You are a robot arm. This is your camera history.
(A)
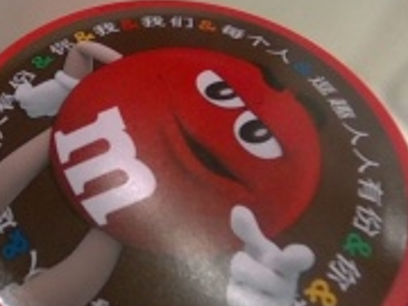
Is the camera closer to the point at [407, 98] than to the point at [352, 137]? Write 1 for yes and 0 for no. 0
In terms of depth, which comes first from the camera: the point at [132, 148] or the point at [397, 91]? The point at [132, 148].
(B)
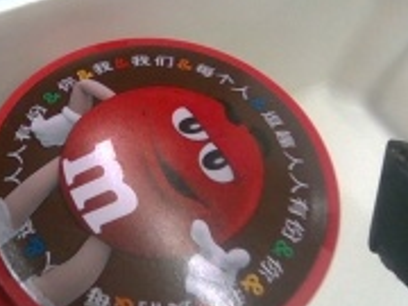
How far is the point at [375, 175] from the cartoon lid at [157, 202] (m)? 0.125 m.
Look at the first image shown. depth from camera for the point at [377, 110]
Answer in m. 0.072 m.
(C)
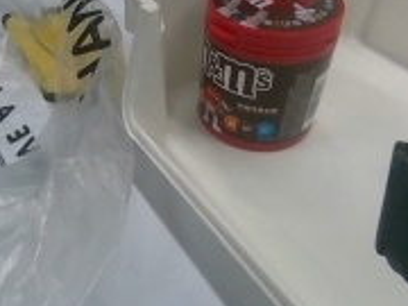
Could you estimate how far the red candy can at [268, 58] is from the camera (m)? 0.231 m.
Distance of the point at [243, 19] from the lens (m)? 0.229 m.
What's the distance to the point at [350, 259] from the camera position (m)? 0.233 m.
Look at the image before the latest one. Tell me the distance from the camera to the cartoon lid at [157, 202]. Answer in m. 0.081 m.
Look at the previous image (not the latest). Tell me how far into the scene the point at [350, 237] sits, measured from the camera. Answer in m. 0.172 m.
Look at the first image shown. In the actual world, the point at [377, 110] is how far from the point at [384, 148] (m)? 0.007 m.
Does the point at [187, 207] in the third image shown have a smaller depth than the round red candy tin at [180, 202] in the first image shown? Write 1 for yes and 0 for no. 0
